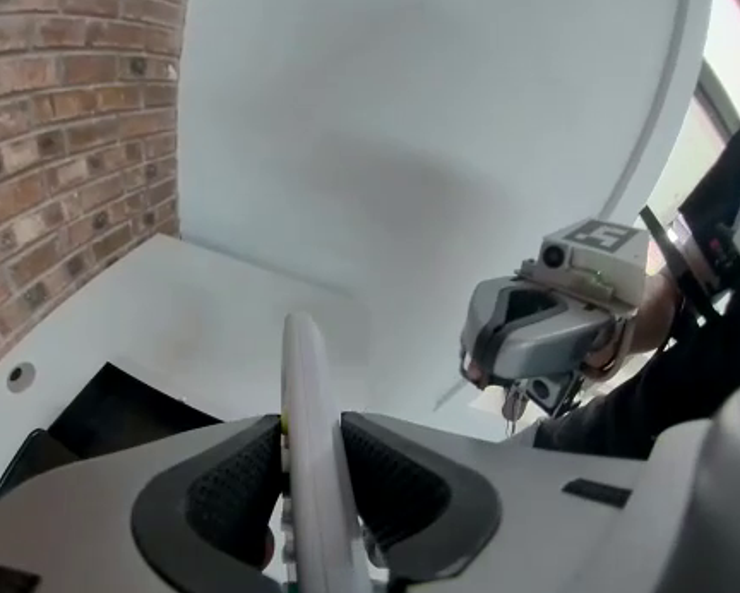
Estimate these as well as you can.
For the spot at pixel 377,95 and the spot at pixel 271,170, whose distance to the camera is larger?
the spot at pixel 271,170
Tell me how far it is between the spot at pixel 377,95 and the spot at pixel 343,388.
~57.7cm
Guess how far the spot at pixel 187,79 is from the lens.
~37.8cm
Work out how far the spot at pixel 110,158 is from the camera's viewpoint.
~29.6cm
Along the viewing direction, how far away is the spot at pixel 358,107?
~47.0cm
